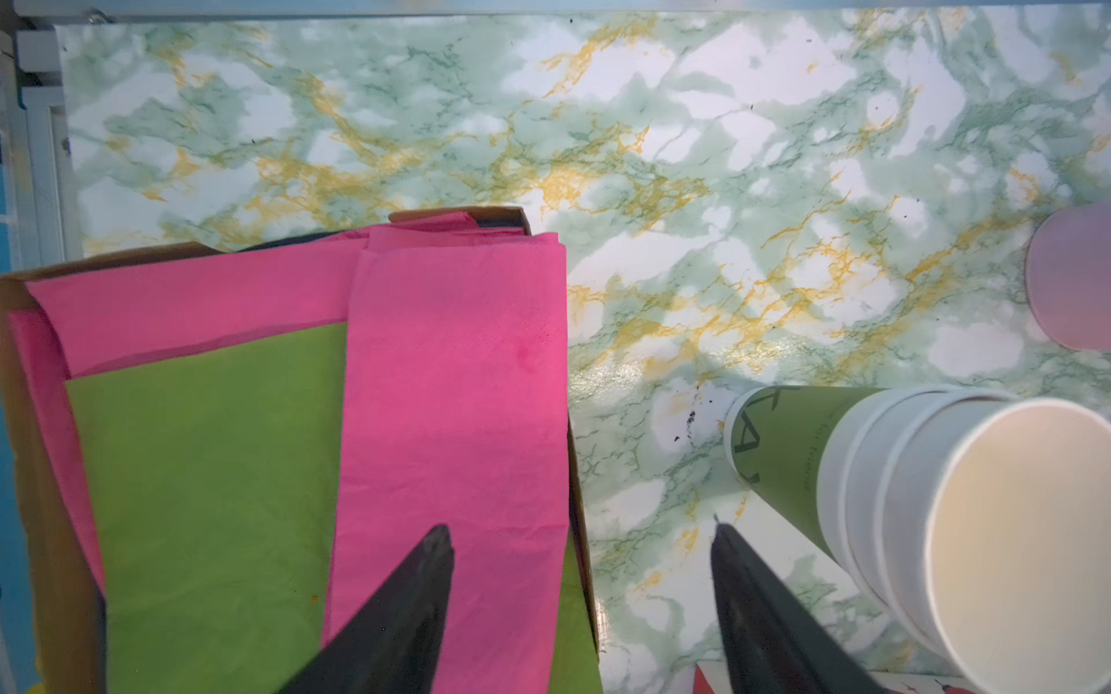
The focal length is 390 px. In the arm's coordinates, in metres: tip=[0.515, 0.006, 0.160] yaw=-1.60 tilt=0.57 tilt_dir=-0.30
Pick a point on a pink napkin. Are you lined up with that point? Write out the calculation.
Pink napkin: pixel (457, 316)
Spot straight below the gripper: (533, 433)
Offset right in the image ~ -0.039 m
Offset up in the image ~ 0.062 m
Image right, in the arm's axes = (cos(yaw), sin(yaw)) = (cos(-1.60), sin(-1.60)) = (-0.029, -1.000)
Image up, in the arm's axes = (-sin(yaw), cos(yaw)) = (1.000, -0.029)
Move = offset right * image right + offset up * image up = -0.039 * (-0.029, -1.000) + 0.062 * (1.000, -0.029) = (0.063, 0.037) m
Goal = tip + move = (0.515, 0.006) + (0.063, 0.037) = (0.578, 0.043) m
Distance to move = sqrt(0.063**2 + 0.037**2) = 0.073 m
Lined up (within 0.02 m)? 0.073 >= 0.02, so no
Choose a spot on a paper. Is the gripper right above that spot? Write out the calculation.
Paper: pixel (210, 435)
Spot straight below the gripper: (533, 433)
Offset right in the image ~ -0.143 m
Offset up in the image ~ 0.013 m
Image right, in the arm's axes = (cos(yaw), sin(yaw)) = (cos(-1.60), sin(-1.60)) = (-0.029, -1.000)
Image up, in the arm's axes = (-sin(yaw), cos(yaw)) = (1.000, -0.029)
Move = offset right * image right + offset up * image up = -0.143 * (-0.029, -1.000) + 0.013 * (1.000, -0.029) = (0.017, 0.143) m
Goal = tip + move = (0.515, 0.006) + (0.017, 0.143) = (0.532, 0.149) m
Distance to move = sqrt(0.017**2 + 0.143**2) = 0.144 m
Lined up (within 0.02 m)? 0.144 >= 0.02, so no
